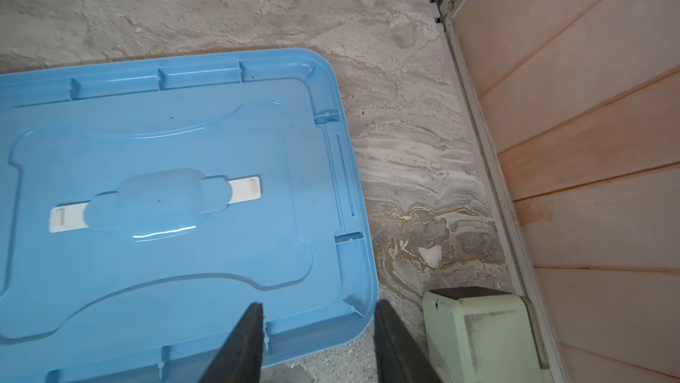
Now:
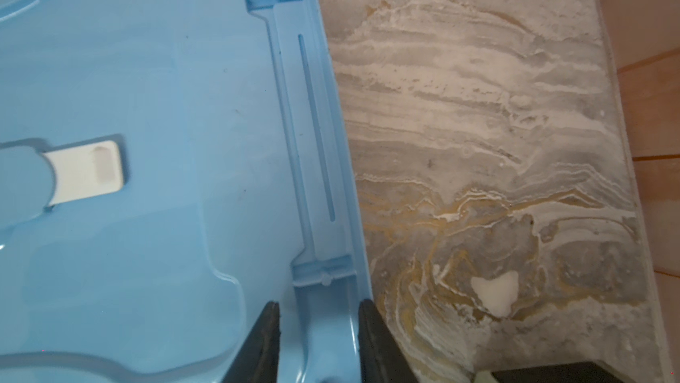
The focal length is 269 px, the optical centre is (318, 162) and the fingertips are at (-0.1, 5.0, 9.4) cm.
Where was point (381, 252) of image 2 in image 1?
[375, 233]
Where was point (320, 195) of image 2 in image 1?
[347, 204]
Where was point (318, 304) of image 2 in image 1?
[346, 256]
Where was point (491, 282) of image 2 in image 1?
[428, 250]
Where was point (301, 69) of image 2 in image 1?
[338, 149]
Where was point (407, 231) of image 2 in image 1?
[386, 224]
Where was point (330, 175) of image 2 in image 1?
[352, 195]
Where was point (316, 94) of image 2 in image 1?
[345, 160]
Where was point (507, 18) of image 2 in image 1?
[427, 130]
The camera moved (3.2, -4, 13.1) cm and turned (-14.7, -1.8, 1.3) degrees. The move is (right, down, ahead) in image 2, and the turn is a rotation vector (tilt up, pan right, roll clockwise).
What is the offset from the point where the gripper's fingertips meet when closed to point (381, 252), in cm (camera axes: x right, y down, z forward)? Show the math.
Same point in image 1: (375, 233)
Lens distortion: small
Corrected for the turn = (375, 233) rotated by (14.7, 1.8, -1.3) degrees = (383, 161)
Disparity in y = 161 - 252 = -91 px
Pixels from centre = 161 - 162 = -1 px
Depth = (focal length · move down - pixels from centre · move ahead) / disparity = (269 · (-4) - (-1) · 13.1) / (-91) = (-1076 - (-13.1)) / (-91) = -1062.9 / (-91) = 11.7 cm
Right of the camera ≈ 2.8 cm
Down from the camera ≈ 3.7 cm
From the fingertips = (right, down, depth) - fingertips = (2.8, 3.7, 11.7) - (-0.1, 5.0, 9.4) = (2.9, -1.3, 2.3) cm
Between the fingers? no
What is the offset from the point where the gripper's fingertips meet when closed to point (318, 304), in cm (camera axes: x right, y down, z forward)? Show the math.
Same point in image 1: (346, 256)
Lens distortion: small
Corrected for the turn = (346, 256) rotated by (14.7, 1.8, -1.3) degrees = (354, 183)
Disparity in y = 183 - 304 = -121 px
Pixels from centre = 183 - 162 = 21 px
Depth = (focal length · move down - pixels from centre · move ahead) / disparity = (269 · (-4) - 21 · 13.1) / (-121) = (-1076 - 275.1) / (-121) = -1351.1 / (-121) = 11.2 cm
Right of the camera ≈ 0.0 cm
Down from the camera ≈ 5.6 cm
From the fingertips = (right, down, depth) - fingertips = (0.0, 5.6, 11.2) - (-0.1, 5.0, 9.4) = (0.1, 0.6, 1.8) cm
Between the fingers? maybe
